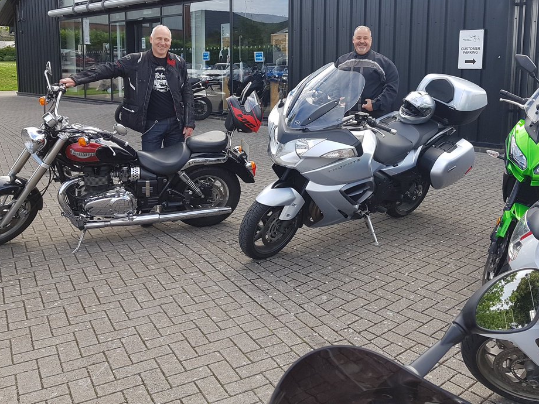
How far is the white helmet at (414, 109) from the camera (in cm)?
476.2
